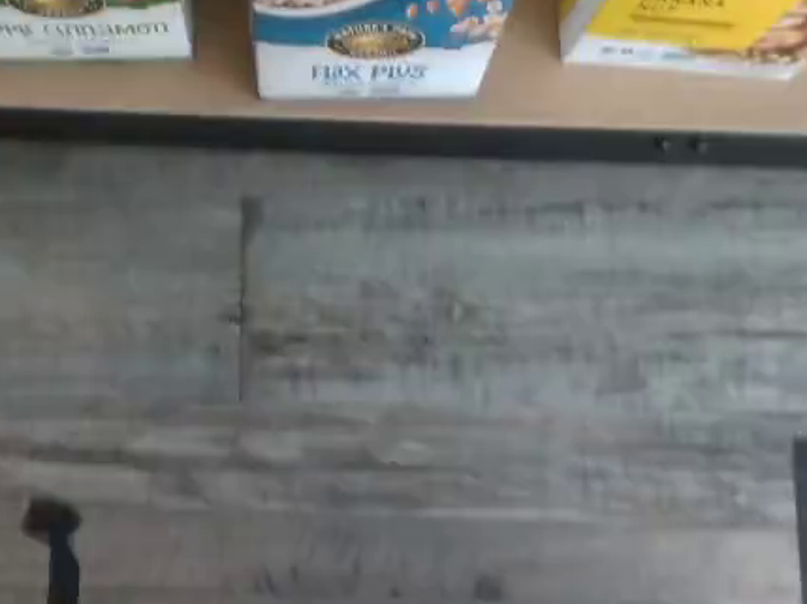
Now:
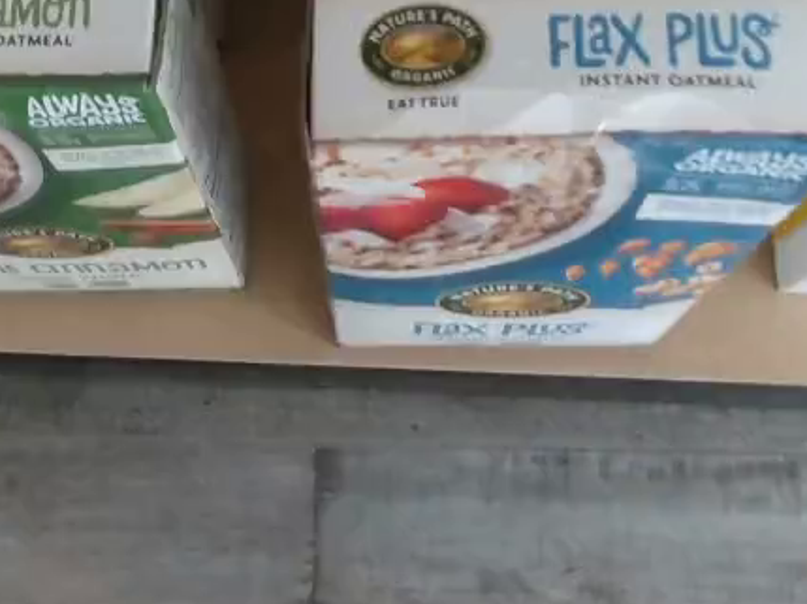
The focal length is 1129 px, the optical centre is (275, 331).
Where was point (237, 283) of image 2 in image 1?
[188, 52]
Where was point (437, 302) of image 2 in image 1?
[326, 41]
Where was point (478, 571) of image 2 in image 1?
[360, 282]
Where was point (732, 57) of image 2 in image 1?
out of view
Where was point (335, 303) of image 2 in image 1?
[259, 47]
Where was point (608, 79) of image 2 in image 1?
out of view
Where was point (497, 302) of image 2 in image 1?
[365, 42]
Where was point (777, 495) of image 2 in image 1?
[569, 225]
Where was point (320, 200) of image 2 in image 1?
out of view
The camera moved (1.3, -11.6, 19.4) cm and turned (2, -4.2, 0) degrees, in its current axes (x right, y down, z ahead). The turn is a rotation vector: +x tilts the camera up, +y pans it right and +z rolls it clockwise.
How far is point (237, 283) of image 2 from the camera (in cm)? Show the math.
Match in image 1: (188, 52)
Lens distortion: small
With the camera's turn undone = (188, 52) rotated by (-2, 4.2, 0) degrees = (271, 94)
Disparity in y = 94 − 283 = -189 px
Pixels from centre = 94 − 331 = -237 px
Depth = (focal length × move down − pixels from centre × move ahead) ÷ disparity = (1129 × (-11.6) − (-237) × 19.4) ÷ (-189) = (-13096.4 − (-4597.8)) ÷ (-189) = -8498.6 ÷ (-189) = 45.0 cm
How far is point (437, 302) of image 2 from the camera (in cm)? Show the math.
Match in image 1: (326, 41)
Lens distortion: small
With the camera's turn undone = (326, 41) rotated by (-2, 4.2, 0) degrees = (409, 81)
Disparity in y = 81 − 302 = -221 px
Pixels from centre = 81 − 331 = -250 px
Depth = (focal length × move down − pixels from centre × move ahead) ÷ disparity = (1129 × (-11.6) − (-250) × 19.4) ÷ (-221) = (-13096.4 − (-4850)) ÷ (-221) = -8246.4 ÷ (-221) = 37.3 cm
